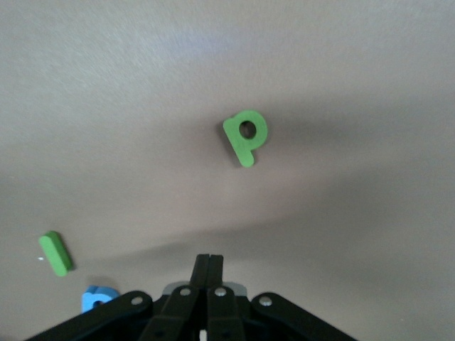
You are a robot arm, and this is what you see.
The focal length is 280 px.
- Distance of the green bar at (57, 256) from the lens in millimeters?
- approximately 186 millimetres
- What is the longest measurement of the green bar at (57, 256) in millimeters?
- approximately 33 millimetres
